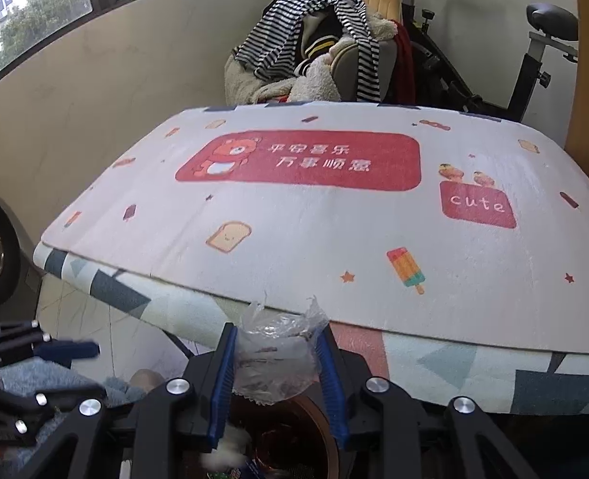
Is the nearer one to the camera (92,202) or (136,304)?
(136,304)

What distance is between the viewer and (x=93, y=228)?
1.278 ft

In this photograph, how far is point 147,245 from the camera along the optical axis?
0.329 meters

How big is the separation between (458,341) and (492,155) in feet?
1.092

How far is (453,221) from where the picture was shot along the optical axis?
0.278 meters

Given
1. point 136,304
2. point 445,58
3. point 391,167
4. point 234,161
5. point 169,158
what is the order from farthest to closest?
point 445,58, point 169,158, point 234,161, point 391,167, point 136,304

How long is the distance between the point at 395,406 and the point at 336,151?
400mm

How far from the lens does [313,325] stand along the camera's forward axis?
0.352ft

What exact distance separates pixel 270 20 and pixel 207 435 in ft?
3.786

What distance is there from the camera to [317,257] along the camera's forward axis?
0.891 ft

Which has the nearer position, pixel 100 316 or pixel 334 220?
pixel 334 220

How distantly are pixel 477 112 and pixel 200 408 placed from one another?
987 millimetres

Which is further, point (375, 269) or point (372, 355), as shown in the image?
point (375, 269)

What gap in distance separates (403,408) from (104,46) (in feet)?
4.358

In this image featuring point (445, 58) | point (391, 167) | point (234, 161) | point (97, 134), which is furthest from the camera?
point (97, 134)

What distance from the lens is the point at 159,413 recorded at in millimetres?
59

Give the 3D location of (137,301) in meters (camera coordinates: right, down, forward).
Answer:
(-0.166, 0.064, 0.273)

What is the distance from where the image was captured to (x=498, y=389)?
0.153 m

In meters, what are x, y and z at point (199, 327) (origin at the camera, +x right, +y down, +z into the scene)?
(-0.084, 0.077, 0.242)

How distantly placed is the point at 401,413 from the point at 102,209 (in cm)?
52.0

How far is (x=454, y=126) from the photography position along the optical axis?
45.6 centimetres

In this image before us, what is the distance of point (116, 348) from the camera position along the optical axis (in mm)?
786

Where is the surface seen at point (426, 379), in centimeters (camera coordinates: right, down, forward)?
(9.5, 9.6, 17.6)
